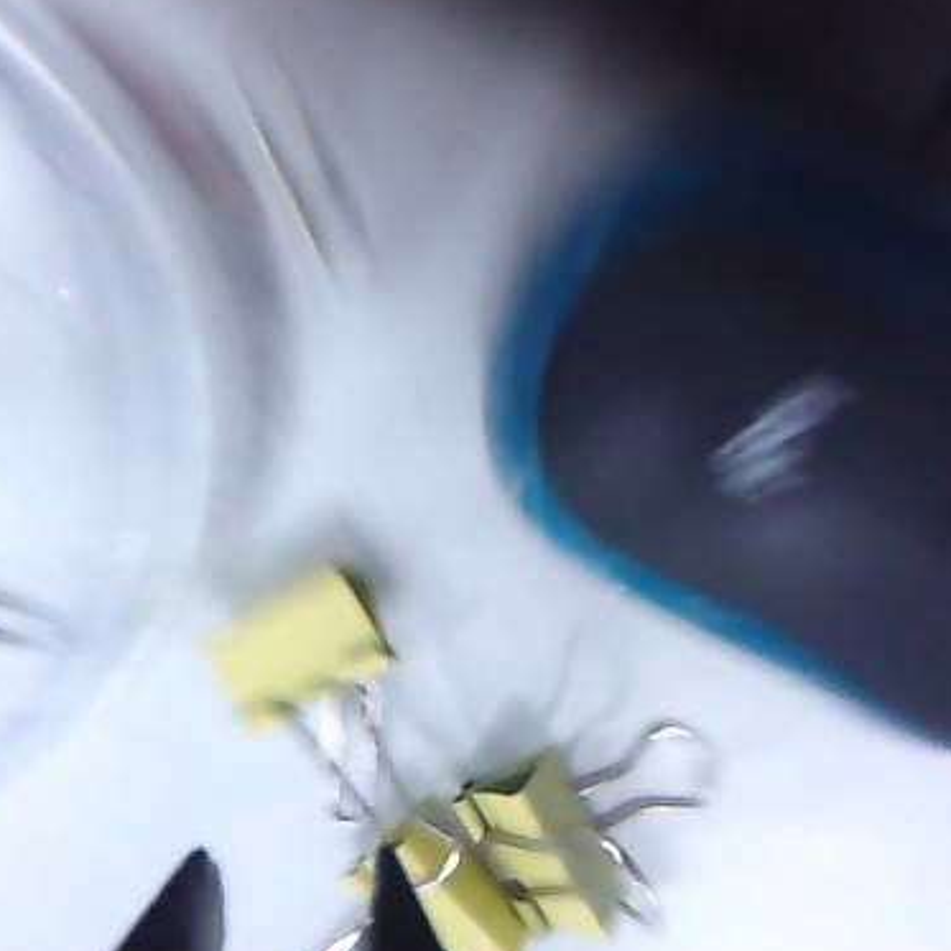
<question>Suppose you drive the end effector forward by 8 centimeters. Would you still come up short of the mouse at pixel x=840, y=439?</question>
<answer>No</answer>
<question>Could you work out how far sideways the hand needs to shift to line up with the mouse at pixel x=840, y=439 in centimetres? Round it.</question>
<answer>Right by 5 centimeters</answer>
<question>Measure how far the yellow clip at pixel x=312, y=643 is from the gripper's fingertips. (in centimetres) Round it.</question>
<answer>8 centimeters</answer>
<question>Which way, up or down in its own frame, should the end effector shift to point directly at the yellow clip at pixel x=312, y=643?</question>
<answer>Down</answer>
